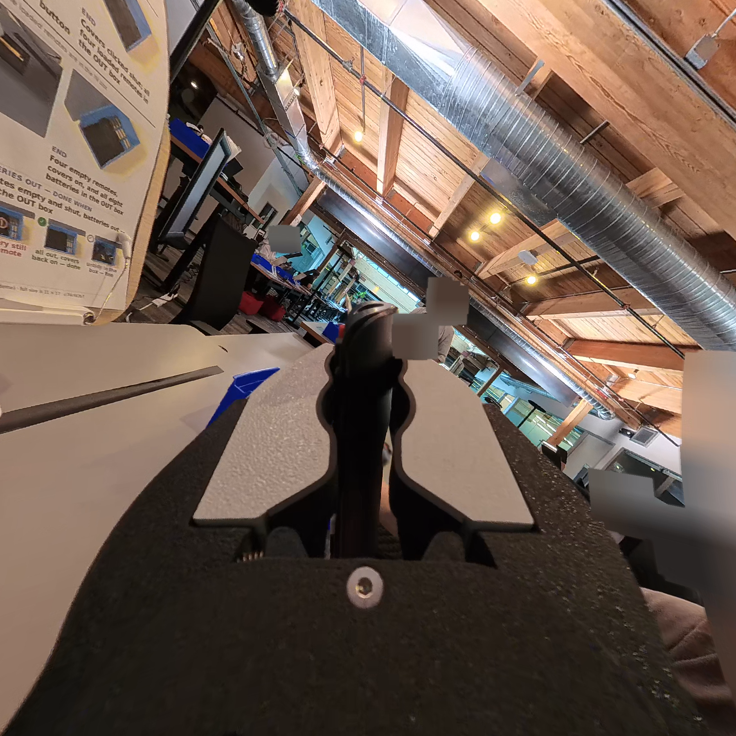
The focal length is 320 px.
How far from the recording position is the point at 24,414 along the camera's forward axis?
1.065 ft

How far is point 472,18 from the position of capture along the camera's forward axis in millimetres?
2553

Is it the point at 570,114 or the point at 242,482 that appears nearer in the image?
the point at 242,482

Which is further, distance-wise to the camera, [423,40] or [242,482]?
[423,40]

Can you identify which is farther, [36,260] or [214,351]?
[214,351]

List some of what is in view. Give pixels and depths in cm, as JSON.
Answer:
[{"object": "ribbed silver air duct", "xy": [594, 186], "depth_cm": 215.4}, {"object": "printed instruction poster", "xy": [69, 154], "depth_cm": 24.4}]

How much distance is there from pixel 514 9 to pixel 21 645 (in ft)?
9.46

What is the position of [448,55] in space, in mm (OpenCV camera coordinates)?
(522, -2015, 2037)

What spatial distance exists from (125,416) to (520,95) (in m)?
2.81

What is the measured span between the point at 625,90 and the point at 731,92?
578 mm

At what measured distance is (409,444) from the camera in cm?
8.0

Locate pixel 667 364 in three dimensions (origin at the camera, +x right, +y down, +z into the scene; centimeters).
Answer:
(408.0, -3.7, 429.1)

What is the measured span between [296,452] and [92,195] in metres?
0.34

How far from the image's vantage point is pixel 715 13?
5.482 ft

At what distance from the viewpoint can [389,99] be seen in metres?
3.14

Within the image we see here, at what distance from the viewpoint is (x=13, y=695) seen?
0.592 ft

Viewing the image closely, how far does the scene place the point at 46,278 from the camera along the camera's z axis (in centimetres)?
25.2

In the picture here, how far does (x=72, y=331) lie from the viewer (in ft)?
1.61
